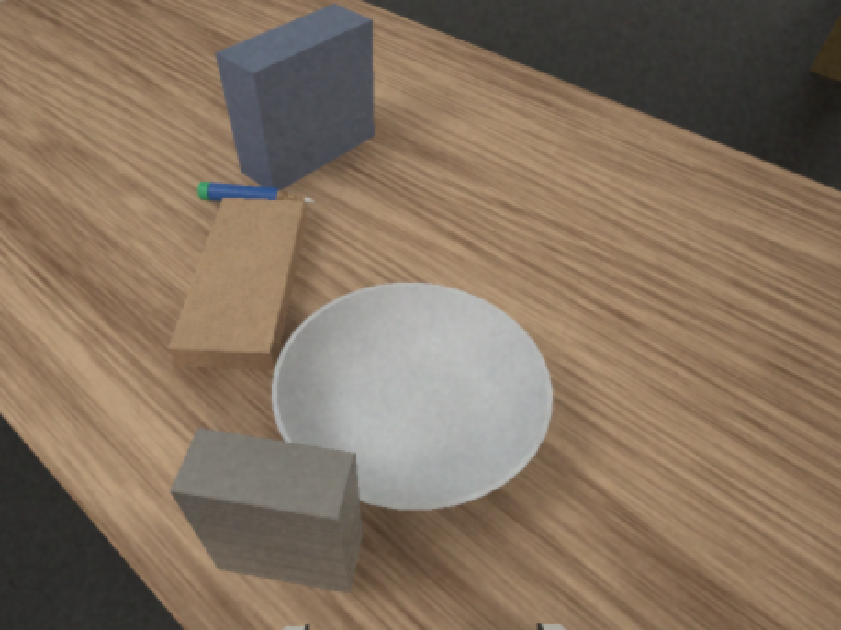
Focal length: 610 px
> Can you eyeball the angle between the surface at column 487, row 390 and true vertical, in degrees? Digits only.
59
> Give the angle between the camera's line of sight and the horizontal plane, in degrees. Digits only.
47
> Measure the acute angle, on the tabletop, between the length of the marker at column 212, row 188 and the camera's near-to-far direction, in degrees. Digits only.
87
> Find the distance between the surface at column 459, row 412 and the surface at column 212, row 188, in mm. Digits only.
284
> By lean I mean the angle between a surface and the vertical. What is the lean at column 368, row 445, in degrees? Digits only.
90
